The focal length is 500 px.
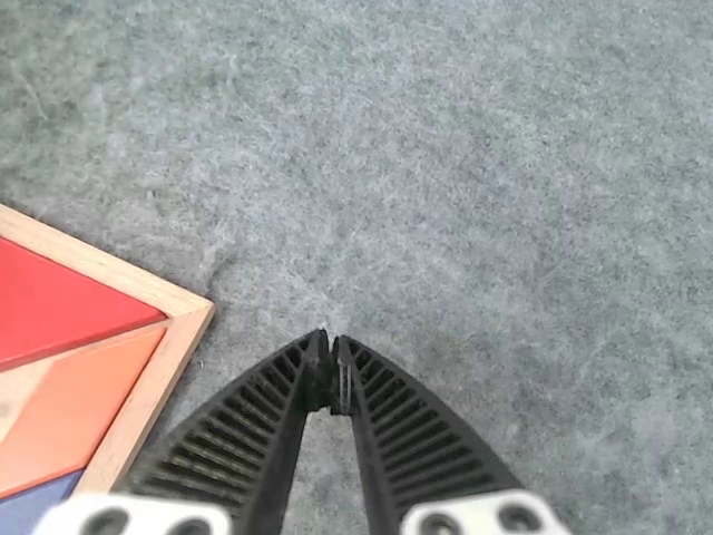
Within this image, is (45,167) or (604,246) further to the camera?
(604,246)

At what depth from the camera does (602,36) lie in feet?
0.867

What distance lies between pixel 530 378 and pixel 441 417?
0.361 ft

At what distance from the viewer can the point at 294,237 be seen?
197 mm

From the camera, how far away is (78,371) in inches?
6.49

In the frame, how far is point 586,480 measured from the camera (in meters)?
0.186

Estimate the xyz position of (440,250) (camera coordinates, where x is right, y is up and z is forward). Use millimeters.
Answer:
(30, 7, 207)

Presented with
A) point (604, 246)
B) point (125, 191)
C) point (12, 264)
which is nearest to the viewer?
point (12, 264)

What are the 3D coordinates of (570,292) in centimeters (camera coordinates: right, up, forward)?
(8.5, -1.0, 21.2)

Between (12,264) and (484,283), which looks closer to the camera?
(12,264)

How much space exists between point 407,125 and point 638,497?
175 millimetres

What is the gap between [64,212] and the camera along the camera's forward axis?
18.6 cm

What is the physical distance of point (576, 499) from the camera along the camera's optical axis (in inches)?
7.23

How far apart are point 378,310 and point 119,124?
0.127 metres

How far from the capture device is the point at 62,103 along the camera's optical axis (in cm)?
20.0

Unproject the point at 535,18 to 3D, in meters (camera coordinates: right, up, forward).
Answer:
(0.086, 0.129, 0.260)

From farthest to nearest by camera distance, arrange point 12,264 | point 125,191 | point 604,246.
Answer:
point 604,246 → point 125,191 → point 12,264

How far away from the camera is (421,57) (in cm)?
23.9

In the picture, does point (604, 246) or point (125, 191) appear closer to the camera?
point (125, 191)

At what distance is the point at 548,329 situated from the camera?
204 mm

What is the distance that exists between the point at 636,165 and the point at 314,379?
20.0 centimetres

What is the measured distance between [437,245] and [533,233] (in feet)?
0.147

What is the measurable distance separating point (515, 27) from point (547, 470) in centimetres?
20.9
